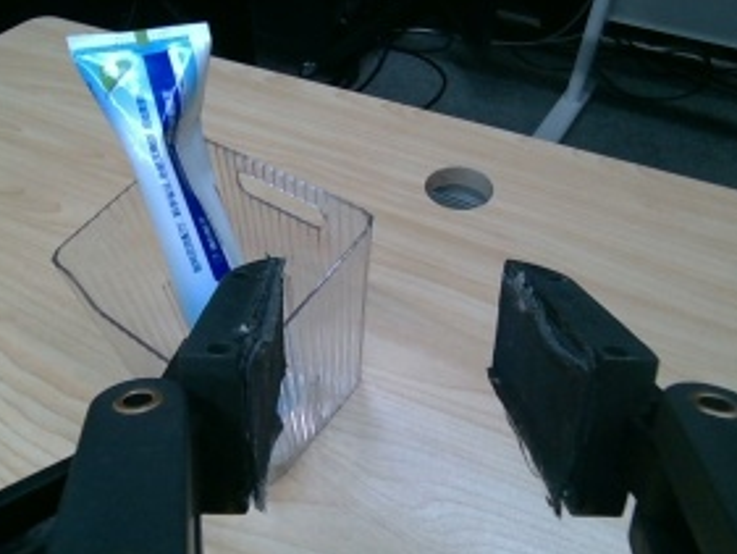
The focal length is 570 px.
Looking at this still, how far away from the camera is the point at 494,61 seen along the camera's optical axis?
5.898 feet

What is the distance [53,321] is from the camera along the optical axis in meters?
0.34

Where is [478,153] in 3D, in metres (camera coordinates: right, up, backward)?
(0.086, 0.096, -0.451)

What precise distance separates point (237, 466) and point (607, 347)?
2.01 inches

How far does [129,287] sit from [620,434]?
248mm

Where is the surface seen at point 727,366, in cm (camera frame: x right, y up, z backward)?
(19.6, -4.9, -31.8)

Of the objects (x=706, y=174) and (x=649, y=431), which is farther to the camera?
(x=706, y=174)

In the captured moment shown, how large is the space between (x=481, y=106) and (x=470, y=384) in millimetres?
1448

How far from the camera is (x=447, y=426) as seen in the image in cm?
29.4

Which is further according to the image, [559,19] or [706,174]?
[559,19]

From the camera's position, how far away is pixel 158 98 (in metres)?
0.23

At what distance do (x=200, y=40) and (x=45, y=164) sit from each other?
0.28 metres

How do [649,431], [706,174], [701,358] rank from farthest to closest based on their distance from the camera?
[706,174] → [701,358] → [649,431]

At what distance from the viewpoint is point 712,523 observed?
2.18 inches

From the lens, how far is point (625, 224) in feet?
1.29

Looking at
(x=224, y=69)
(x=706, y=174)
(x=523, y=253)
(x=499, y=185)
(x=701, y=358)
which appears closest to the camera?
(x=701, y=358)

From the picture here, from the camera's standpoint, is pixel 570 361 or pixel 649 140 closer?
pixel 570 361

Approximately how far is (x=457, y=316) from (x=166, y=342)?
0.17 meters

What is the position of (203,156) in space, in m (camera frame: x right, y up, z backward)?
(-0.074, 0.054, -0.254)

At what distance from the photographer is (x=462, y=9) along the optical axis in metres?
1.70

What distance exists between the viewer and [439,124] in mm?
477

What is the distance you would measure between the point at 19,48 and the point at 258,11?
1.19 m

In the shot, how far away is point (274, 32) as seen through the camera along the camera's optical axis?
5.483ft
